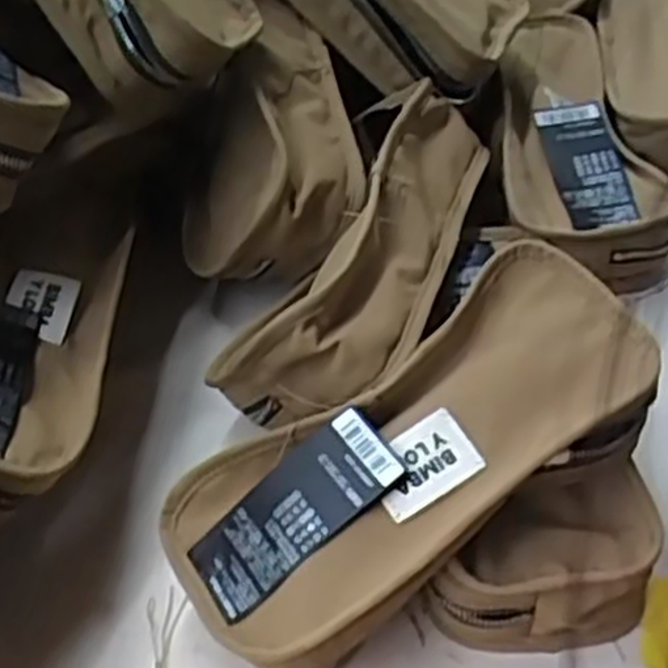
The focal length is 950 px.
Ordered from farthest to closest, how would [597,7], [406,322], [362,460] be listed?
[597,7], [406,322], [362,460]

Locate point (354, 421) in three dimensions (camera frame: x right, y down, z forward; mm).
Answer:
(8, 32, 355)

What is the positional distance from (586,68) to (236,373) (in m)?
0.306

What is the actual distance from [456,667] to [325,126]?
0.249 metres

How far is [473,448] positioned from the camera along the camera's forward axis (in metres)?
0.345

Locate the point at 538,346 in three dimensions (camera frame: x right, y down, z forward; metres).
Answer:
(0.077, 0.005, 0.359)

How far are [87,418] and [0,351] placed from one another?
0.146 feet

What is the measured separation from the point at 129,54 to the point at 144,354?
151 mm

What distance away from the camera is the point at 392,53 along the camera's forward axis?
48.3cm

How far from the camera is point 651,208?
463 millimetres

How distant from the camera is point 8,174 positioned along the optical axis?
35.7 cm

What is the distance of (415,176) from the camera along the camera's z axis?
44.0 centimetres

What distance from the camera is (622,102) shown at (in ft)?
1.671

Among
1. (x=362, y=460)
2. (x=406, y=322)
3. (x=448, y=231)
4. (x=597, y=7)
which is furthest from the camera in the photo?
(x=597, y=7)

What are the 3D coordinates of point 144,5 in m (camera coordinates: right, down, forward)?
(-0.079, -0.137, 0.388)

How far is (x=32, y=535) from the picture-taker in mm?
417

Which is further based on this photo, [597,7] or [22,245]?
[597,7]

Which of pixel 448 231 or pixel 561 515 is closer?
pixel 561 515

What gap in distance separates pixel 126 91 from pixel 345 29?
5.27 inches

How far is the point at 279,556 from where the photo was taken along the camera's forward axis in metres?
0.343

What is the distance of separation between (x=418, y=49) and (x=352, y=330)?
7.26 inches

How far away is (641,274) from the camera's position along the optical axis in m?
0.484

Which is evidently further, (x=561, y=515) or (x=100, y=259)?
(x=100, y=259)
